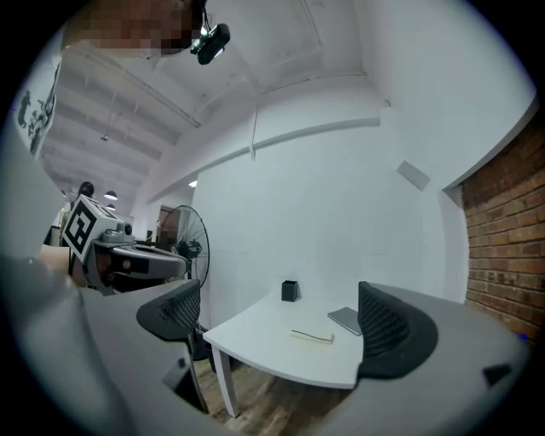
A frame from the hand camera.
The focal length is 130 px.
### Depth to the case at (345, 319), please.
Depth: 49.3 cm.

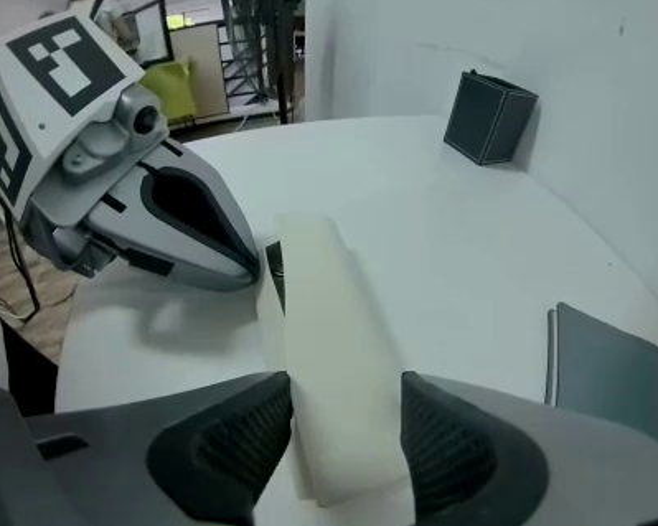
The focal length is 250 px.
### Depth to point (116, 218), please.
Depth: 11.2 cm.

